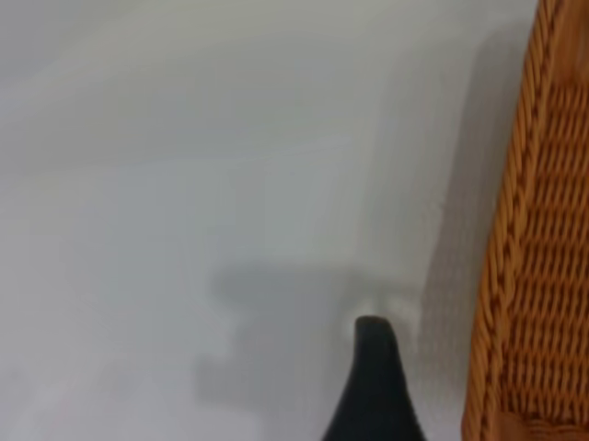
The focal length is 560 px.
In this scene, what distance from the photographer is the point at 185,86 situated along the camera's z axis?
408 millimetres

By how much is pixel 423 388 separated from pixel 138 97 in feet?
0.92

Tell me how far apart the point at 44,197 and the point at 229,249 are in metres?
0.13

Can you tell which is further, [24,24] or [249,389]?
[24,24]

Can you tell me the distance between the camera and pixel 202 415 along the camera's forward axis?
1.188 feet

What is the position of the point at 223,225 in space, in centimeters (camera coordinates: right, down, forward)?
(-5.3, -0.1, 38.6)

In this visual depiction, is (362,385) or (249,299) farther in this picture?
(249,299)

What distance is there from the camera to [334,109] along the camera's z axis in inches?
15.83

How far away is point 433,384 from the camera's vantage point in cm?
36.2

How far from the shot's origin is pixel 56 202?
393 mm

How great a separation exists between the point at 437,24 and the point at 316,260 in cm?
19.6

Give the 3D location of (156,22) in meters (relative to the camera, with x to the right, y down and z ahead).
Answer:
(-0.105, -0.150, 0.415)

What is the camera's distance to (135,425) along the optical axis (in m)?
0.36

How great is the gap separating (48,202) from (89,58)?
0.11m

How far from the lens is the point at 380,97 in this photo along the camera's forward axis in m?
0.40

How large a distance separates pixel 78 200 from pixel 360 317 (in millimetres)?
209

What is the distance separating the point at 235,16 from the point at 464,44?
0.17m

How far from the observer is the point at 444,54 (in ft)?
1.34

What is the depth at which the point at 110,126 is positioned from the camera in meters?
0.40

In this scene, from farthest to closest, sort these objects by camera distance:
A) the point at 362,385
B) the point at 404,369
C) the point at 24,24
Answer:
1. the point at 24,24
2. the point at 404,369
3. the point at 362,385

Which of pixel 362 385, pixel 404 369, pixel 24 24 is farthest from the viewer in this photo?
pixel 24 24

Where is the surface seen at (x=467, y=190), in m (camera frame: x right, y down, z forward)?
(0.113, -0.025, 0.386)

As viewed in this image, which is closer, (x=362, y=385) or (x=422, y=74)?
(x=362, y=385)
